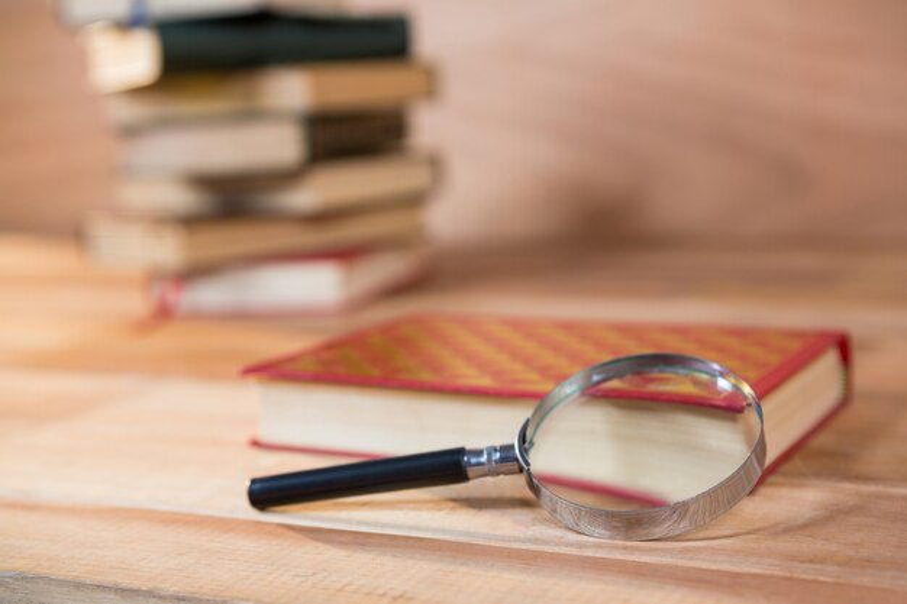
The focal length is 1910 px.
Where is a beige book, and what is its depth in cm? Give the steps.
Pixel: (239, 236)
Edges: (89, 245), (419, 228)
Apparent size = √((419 − 89)² + (245 − 228)²) = 330 px
Physical size ≈ 18.4 cm
Distance from the camera = focal length × physical size ÷ apparent size = 1910 × 18.4 ÷ 330 = 106.5 cm
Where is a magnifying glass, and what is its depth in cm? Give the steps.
Pixel: (596, 454)
Edges: (248, 493), (761, 432)
Apparent size = √((761 − 248)² + (493 − 432)²) = 517 px
Physical size ≈ 17.7 cm
Distance from the camera = focal length × physical size ÷ apparent size = 1910 × 17.7 ÷ 517 = 65.4 cm
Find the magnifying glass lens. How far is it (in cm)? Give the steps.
Pixel: (644, 438)
Edges: (531, 458), (757, 417)
Apparent size = √((757 − 531)² + (458 − 417)²) = 230 px
Physical size ≈ 8.0 cm
Distance from the camera = focal length × physical size ÷ apparent size = 1910 × 8.0 ÷ 230 = 66.4 cm
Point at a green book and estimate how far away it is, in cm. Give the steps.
Pixel: (236, 44)
Edges: (89, 55), (407, 32)
Apparent size = √((407 − 89)² + (55 − 32)²) = 319 px
Physical size ≈ 17.6 cm
Distance from the camera = focal length × physical size ÷ apparent size = 1910 × 17.6 ÷ 319 = 105.4 cm
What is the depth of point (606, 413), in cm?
66.7
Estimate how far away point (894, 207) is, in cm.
122.9
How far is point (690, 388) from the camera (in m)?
0.651
